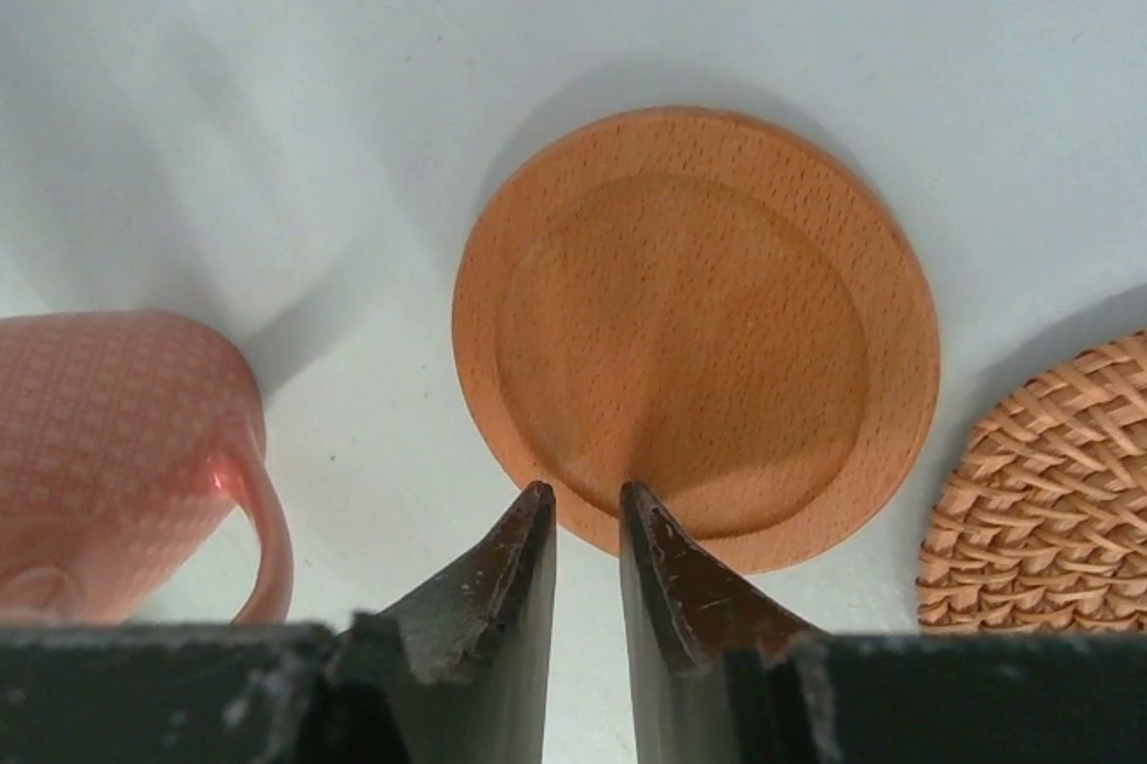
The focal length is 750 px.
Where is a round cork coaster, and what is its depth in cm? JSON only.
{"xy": [697, 342], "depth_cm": 13.2}
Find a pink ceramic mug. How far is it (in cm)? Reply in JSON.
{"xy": [58, 431], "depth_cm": 14.0}
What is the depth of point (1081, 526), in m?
0.121
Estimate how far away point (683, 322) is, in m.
0.131
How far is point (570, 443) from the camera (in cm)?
15.4
